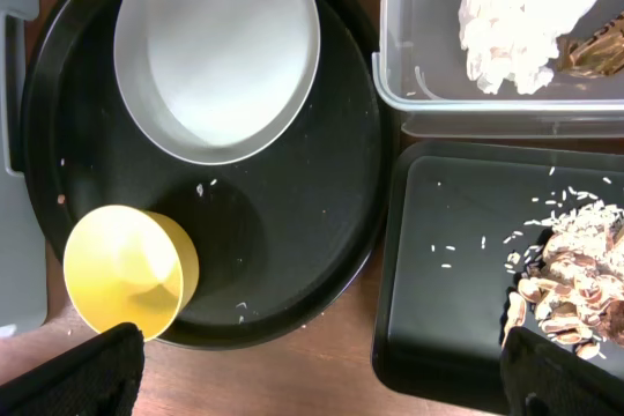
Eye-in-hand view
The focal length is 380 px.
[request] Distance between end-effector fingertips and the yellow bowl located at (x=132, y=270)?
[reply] 33cm
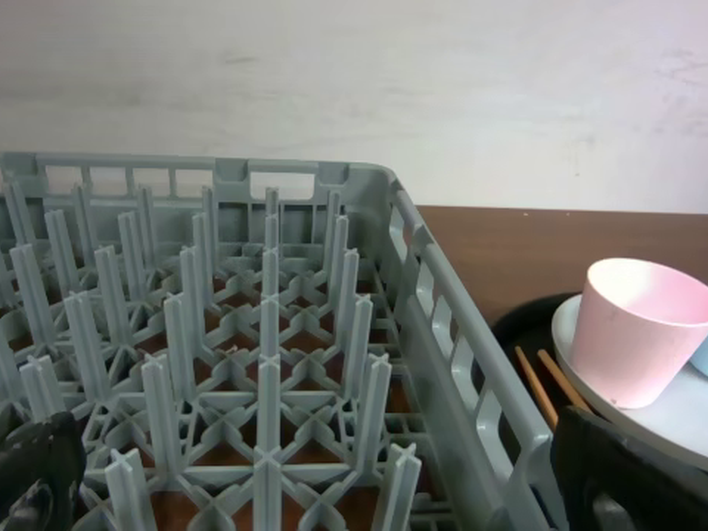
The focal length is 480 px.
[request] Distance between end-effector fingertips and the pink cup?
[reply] 27cm
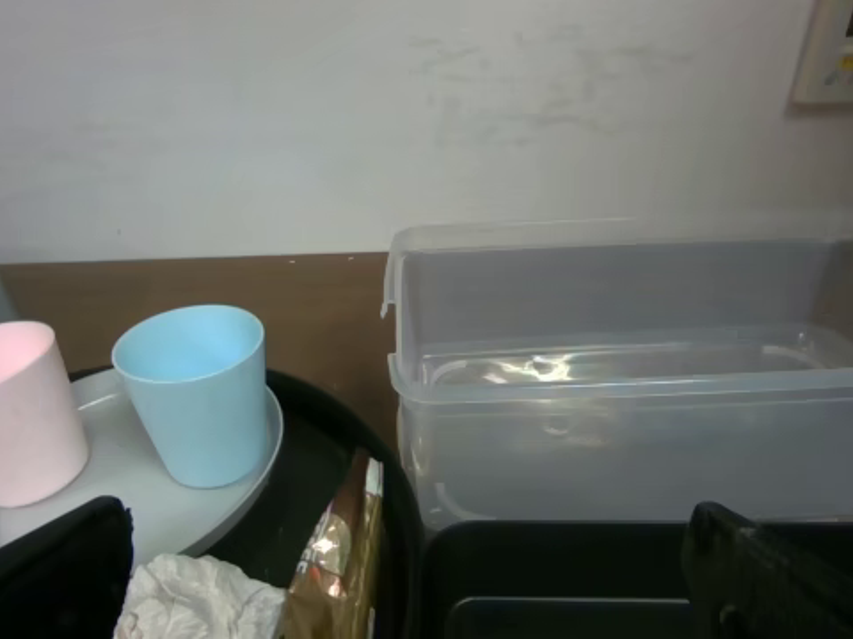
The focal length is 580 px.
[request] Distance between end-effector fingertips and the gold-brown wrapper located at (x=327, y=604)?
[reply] 18cm
